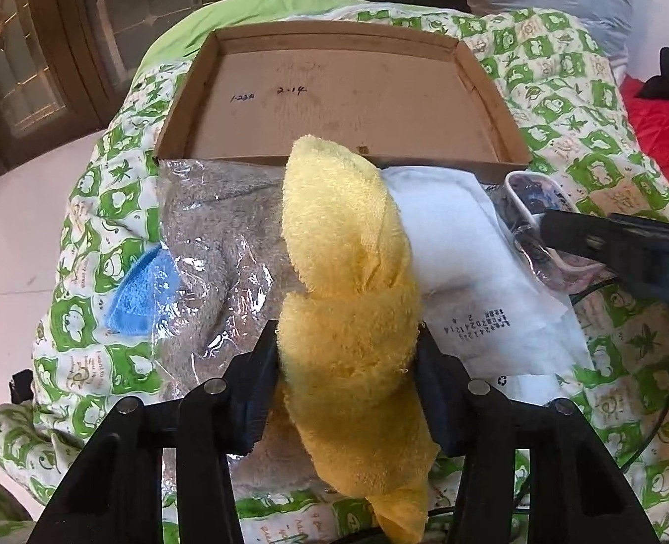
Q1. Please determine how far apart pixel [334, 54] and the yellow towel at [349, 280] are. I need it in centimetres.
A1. 30.4 centimetres.

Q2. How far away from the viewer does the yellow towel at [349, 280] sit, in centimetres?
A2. 10.0 centimetres.

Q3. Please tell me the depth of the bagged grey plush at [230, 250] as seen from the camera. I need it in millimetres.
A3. 131 millimetres.

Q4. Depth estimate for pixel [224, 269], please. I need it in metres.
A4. 0.129 metres.

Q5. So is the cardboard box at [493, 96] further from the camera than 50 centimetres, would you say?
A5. No.

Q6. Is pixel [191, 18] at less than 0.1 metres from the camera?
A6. No.

